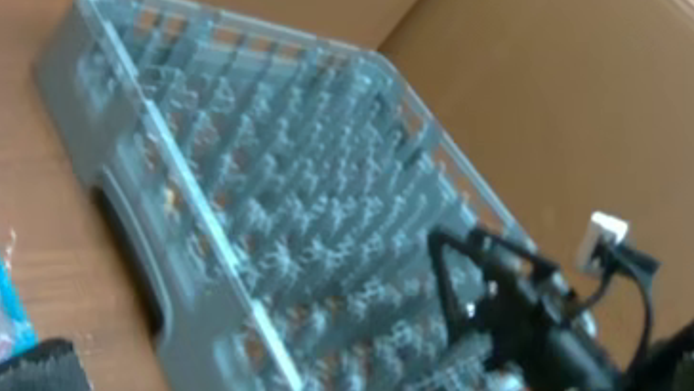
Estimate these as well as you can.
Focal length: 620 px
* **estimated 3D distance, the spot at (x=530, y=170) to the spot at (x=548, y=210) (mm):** 70
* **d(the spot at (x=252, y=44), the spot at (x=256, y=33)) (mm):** 25
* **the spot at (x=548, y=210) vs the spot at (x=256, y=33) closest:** spot at (x=256, y=33)
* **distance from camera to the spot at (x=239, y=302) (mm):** 433
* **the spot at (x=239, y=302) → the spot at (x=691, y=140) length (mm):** 719
